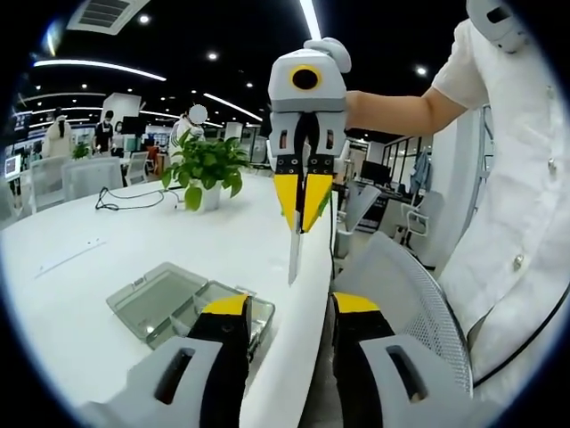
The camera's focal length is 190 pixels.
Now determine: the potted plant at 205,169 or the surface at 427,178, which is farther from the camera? The more distant is the surface at 427,178.
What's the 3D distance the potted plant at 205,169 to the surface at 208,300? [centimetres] It comes to 48.2 cm.
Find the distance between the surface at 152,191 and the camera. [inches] Estimated at 31.6 in.
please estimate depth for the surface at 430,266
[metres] Somewhere near 1.690 m.
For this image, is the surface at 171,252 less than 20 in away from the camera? Yes
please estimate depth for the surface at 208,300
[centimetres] About 25.7 cm from the camera.
